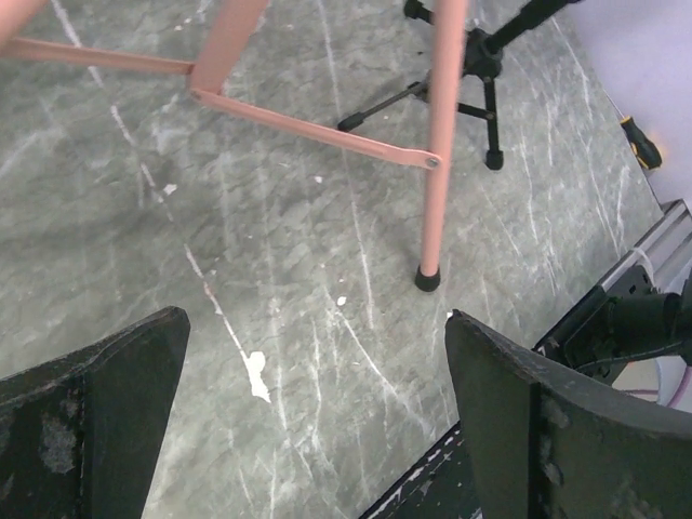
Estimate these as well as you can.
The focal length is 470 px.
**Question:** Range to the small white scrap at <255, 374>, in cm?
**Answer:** 30.1cm

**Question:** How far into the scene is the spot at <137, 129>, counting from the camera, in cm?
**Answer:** 29.6cm

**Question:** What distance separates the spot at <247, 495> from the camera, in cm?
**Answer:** 28.2cm

